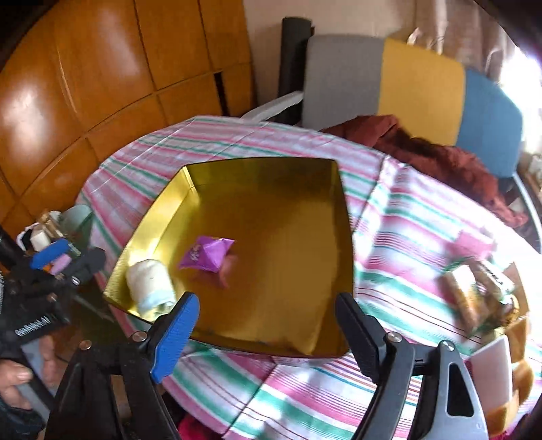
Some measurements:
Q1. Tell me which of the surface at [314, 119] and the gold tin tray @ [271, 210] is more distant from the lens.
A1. The surface at [314, 119].

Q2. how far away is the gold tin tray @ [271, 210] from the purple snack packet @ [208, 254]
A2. 12.9 cm.

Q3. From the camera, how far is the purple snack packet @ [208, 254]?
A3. 23.2 cm.

